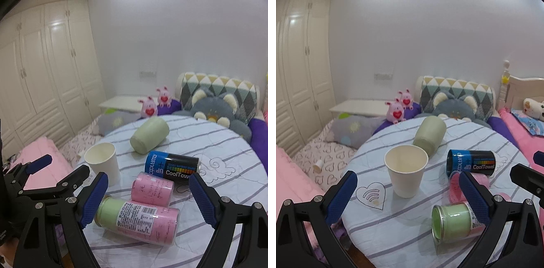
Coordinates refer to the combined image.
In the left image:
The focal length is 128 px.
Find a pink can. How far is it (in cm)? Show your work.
Location: (152, 188)
Endpoints: (131, 185), (172, 194)
Size in pixels = √((172 - 131)² + (194 - 185)²) = 42 px
True size ≈ 7.0 cm
Depth = focal length · true size / size in pixels = 128 · 7.0 / 42 = 21.3 cm
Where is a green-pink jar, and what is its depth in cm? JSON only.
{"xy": [137, 218], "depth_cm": 15.7}
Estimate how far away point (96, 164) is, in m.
0.23
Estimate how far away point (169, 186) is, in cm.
21.1
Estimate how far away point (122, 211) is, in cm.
16.8
